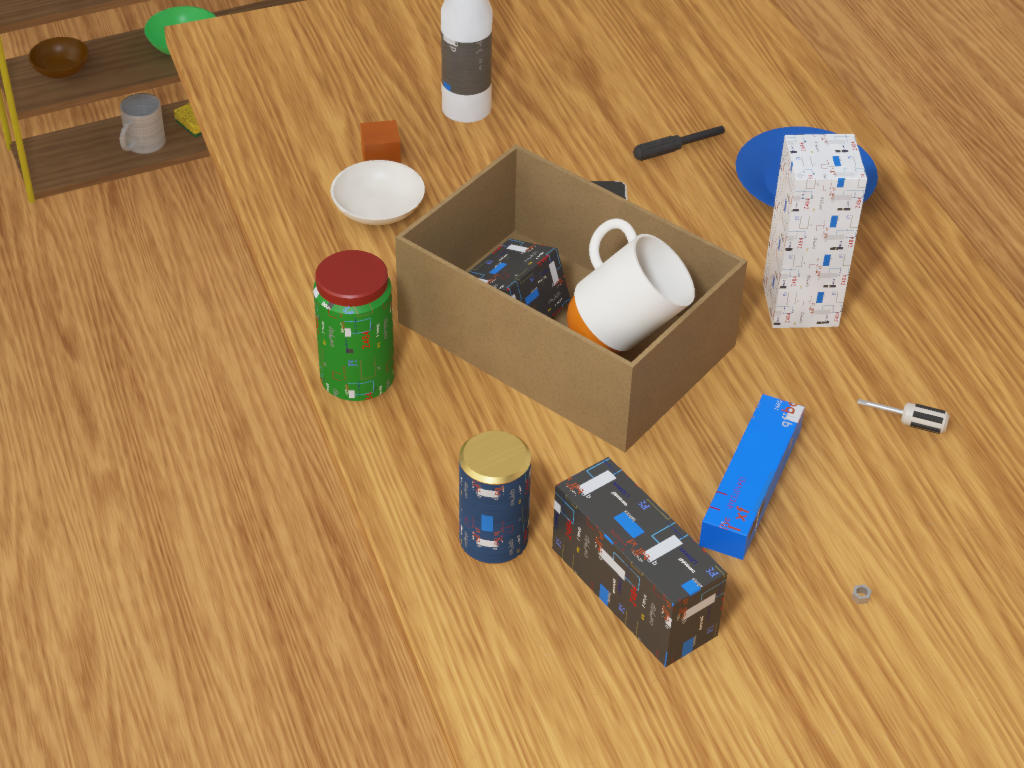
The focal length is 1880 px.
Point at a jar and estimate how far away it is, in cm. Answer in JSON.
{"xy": [354, 325], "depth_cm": 184.7}
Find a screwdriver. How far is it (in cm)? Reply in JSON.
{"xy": [916, 415], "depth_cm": 189.9}
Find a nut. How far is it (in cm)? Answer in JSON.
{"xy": [861, 590], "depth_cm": 176.2}
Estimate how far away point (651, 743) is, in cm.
164.2
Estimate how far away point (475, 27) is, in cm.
216.8
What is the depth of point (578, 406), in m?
1.892
